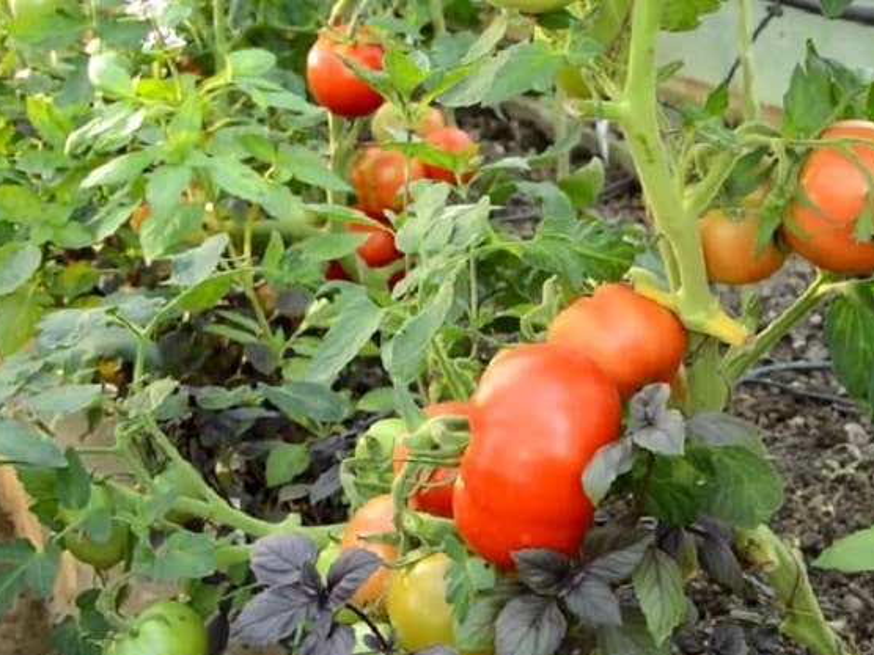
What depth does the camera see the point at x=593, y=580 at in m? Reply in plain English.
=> The point at x=593, y=580 appears at a camera distance of 1.133 metres.
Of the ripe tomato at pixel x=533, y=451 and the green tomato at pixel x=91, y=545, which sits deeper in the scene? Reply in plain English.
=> Between the ripe tomato at pixel x=533, y=451 and the green tomato at pixel x=91, y=545, the greater distance from the camera belongs to the green tomato.
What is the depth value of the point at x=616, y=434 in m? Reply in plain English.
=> The point at x=616, y=434 has a depth from the camera of 1.128 metres.
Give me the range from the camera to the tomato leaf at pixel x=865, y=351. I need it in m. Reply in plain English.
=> Measured from the camera, the tomato leaf at pixel x=865, y=351 is 1.247 metres away.
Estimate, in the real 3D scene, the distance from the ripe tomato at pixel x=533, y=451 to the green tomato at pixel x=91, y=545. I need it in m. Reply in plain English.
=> The Euclidean distance from the ripe tomato at pixel x=533, y=451 to the green tomato at pixel x=91, y=545 measures 0.420 metres.
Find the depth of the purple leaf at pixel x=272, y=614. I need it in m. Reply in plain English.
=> The purple leaf at pixel x=272, y=614 lies at roughly 1.133 metres from the camera.
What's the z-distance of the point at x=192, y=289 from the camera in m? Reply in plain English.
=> The distance from the camera to the point at x=192, y=289 is 1.396 metres.
